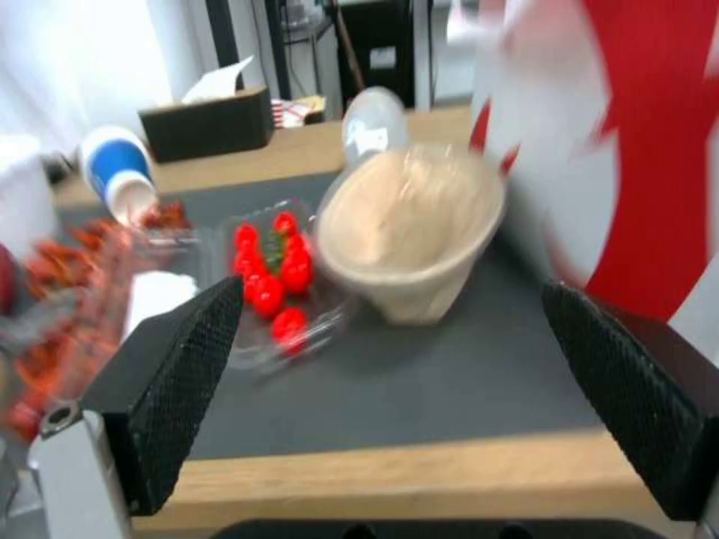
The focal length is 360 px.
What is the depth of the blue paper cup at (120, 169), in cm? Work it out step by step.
Real size ≈ 9.3 cm
Opposite edges: (94, 190), (146, 150)
Apparent size = √((146 − 94)² + (190 − 150)²) = 66 px
Distance = focal length × real size ÷ apparent size = 360 × 9.3 ÷ 66 = 50.7 cm
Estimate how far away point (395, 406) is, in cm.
25.9
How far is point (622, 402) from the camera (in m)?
0.09
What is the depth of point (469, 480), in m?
0.22
